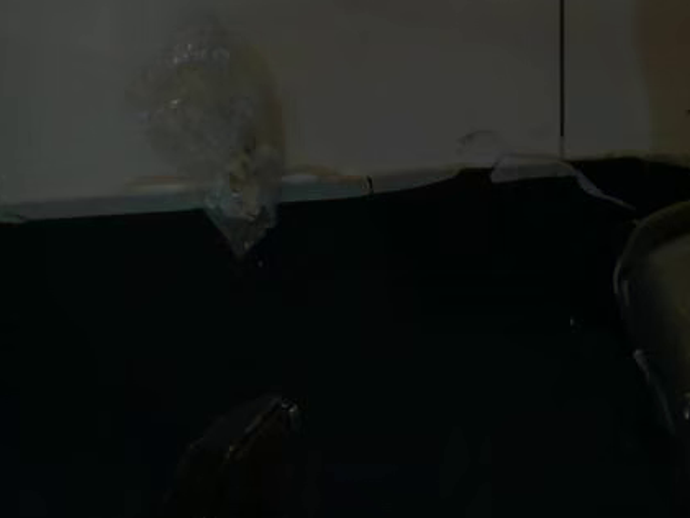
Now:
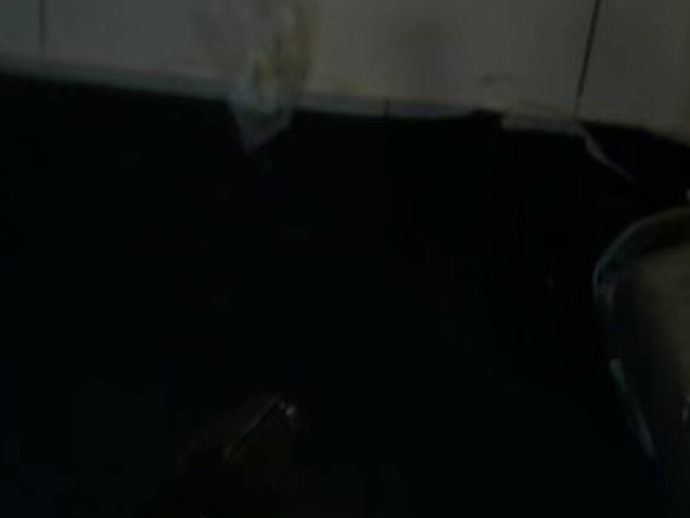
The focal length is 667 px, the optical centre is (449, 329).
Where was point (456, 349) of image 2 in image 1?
[491, 406]
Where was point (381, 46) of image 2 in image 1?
[353, 126]
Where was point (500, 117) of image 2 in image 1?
[488, 172]
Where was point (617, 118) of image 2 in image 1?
[604, 151]
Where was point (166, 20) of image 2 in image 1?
[122, 142]
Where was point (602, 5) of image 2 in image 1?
[569, 44]
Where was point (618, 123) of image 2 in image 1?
[607, 155]
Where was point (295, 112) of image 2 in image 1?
[278, 206]
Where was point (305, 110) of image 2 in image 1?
[288, 202]
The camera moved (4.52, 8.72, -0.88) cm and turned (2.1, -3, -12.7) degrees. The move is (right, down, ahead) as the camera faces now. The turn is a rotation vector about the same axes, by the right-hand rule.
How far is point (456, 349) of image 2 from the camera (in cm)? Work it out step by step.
Same point in image 1: (491, 406)
Lens distortion: small
With the camera's turn undone = (491, 406) rotated by (-2.1, 3, 12.7) degrees = (505, 442)
Disparity in y = 442 - 349 = 93 px
Pixels from centre = 442 - 329 = 113 px
Depth = (focal length * move down - pixels from centre * move ahead) / disparity = (667 * 8.72 - 113 * (-0.88)) / 93 = (5816.24 - (-99.44)) / 93 = 5915.68 / 93 = 63.6 cm
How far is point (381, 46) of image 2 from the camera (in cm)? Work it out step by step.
Same point in image 1: (353, 126)
Lens distortion: small
With the camera's turn undone = (353, 126) rotated by (-2.1, 3, 12.7) degrees = (432, 141)
Disparity in y = 141 - 46 = 95 px
Pixels from centre = 141 - 329 = -188 px
Depth = (focal length * move down - pixels from centre * move ahead) / disparity = (667 * 8.72 - (-188) * (-0.88)) / 95 = (5816.24 - 165.44) / 95 = 5650.8 / 95 = 59.5 cm
